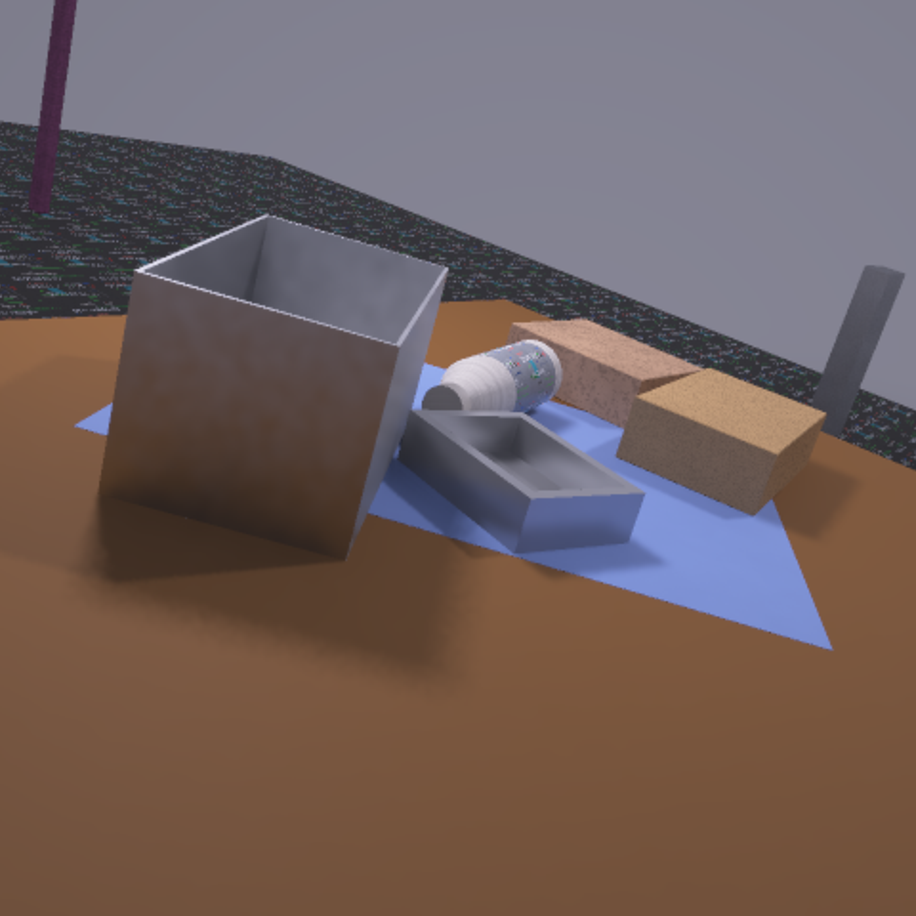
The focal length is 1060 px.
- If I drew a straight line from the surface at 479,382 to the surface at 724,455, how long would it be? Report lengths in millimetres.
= 183
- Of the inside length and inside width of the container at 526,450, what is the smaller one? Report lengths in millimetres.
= 75
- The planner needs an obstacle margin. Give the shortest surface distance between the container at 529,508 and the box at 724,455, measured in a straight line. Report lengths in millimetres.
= 103
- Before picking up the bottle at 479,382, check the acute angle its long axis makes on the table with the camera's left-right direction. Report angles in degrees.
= 64
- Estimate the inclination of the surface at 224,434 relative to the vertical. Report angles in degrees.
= 0
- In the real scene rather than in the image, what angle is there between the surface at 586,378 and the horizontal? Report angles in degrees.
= 90
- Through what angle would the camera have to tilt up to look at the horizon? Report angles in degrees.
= 20
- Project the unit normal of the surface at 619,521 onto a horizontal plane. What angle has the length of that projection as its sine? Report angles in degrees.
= 90
